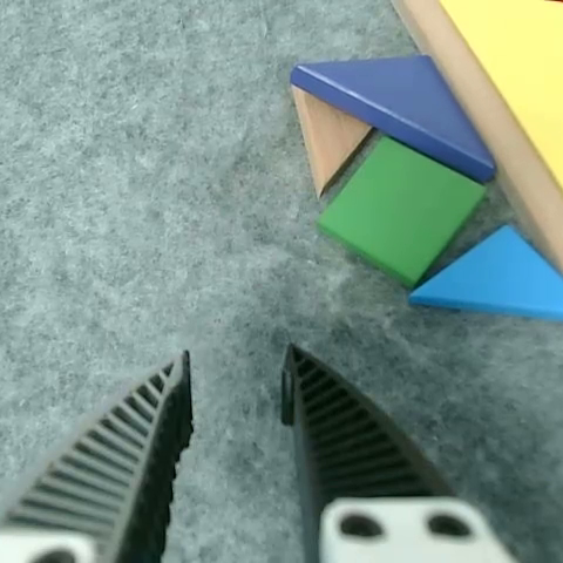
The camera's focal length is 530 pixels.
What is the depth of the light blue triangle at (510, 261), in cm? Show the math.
Actual span: about 2.3 cm
Edge pixels: (504, 314), (514, 229)
Span in pixels = sqrt((514 - 504)^2 + (314 - 229)^2) = 86 px
Distance from the camera = focal length * actual span / span in pixels = 530 * 2.3 / 86 = 14.2 cm
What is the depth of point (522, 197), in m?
0.14
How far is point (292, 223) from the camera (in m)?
0.16
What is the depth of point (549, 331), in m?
0.14
